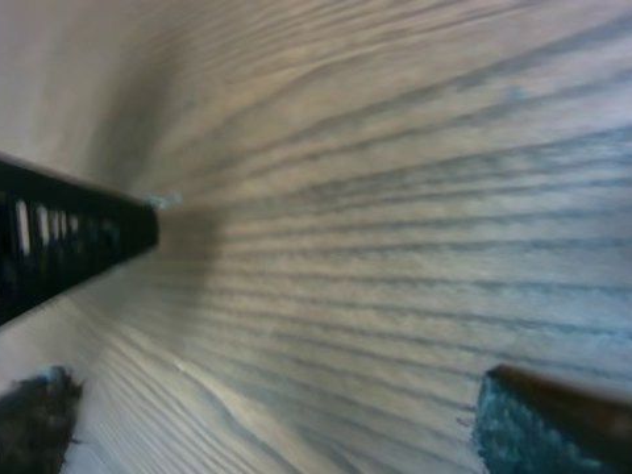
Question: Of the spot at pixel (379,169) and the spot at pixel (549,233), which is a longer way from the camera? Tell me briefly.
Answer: The spot at pixel (379,169).

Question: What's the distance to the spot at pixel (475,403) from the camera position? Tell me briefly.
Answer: 92 mm, roughly.

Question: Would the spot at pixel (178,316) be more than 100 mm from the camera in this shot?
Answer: Yes

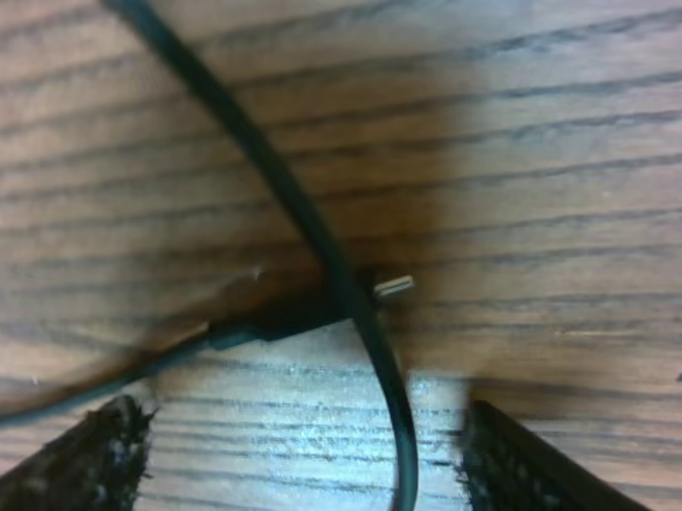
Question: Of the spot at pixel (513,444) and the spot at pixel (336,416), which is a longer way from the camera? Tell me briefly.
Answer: The spot at pixel (336,416).

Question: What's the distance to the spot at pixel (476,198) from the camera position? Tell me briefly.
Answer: 86 mm, roughly.

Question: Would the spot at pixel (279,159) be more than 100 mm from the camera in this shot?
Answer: No

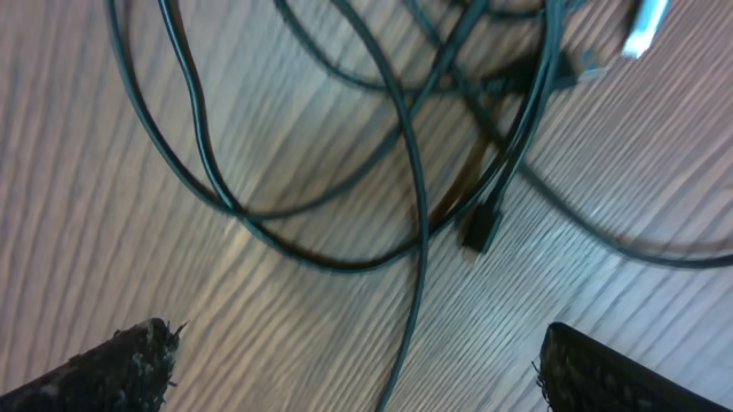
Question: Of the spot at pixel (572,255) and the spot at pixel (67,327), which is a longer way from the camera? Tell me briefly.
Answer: The spot at pixel (67,327).

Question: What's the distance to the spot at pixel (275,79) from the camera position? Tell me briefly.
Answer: 163 mm, roughly.

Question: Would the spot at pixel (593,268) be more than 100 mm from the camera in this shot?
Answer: Yes

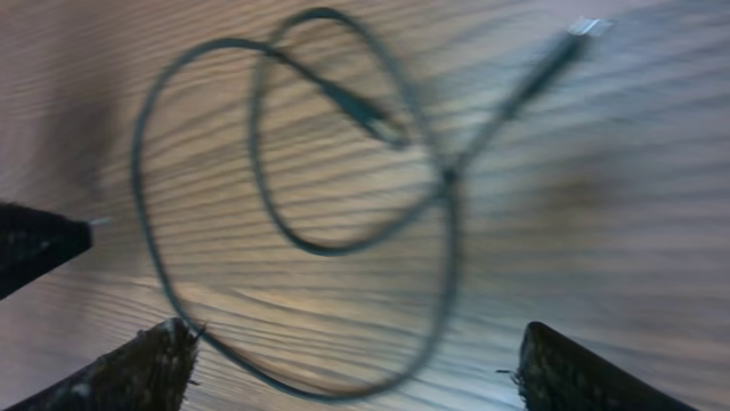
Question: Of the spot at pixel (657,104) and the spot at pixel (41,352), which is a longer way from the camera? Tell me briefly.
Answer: The spot at pixel (41,352).

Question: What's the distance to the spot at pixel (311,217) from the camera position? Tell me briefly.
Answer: 187 mm, roughly.

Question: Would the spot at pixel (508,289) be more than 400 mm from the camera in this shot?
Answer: No

